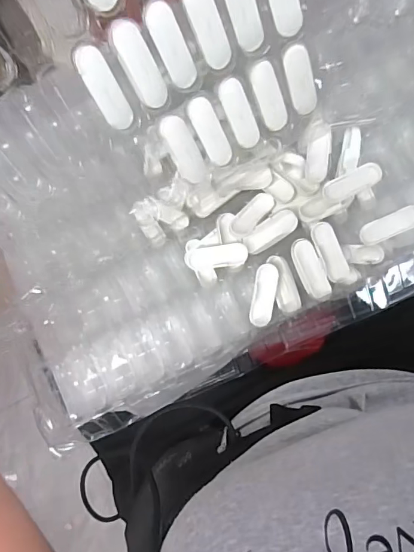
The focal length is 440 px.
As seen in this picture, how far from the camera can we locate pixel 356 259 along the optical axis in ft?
1.562

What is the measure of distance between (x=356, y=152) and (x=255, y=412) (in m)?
0.298

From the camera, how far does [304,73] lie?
40.6cm

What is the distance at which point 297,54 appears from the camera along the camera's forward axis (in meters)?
0.394

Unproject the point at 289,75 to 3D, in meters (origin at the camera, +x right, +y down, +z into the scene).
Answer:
(0.073, -0.175, 0.406)

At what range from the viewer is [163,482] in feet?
1.391

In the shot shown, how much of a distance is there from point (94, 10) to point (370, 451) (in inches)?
14.11

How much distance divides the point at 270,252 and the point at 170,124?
0.171 m

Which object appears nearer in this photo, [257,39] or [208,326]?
[257,39]

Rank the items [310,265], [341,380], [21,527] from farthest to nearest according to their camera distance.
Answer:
[310,265], [341,380], [21,527]

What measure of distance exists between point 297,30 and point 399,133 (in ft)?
0.668

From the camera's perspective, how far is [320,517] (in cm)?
22.4

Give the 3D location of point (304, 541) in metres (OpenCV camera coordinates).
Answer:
(0.051, 0.139, 0.216)

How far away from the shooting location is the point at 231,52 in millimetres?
385

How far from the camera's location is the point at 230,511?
0.248 metres

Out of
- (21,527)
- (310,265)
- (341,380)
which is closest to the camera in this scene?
(21,527)

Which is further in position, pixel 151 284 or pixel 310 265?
pixel 151 284

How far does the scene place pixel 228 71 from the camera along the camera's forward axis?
1.290 feet

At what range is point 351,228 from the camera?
509mm

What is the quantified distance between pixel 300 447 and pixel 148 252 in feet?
1.036

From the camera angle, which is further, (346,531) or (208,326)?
(208,326)

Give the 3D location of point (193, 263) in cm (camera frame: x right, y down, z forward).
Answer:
(-1.5, -1.2, 50.0)

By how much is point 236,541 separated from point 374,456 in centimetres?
9.5
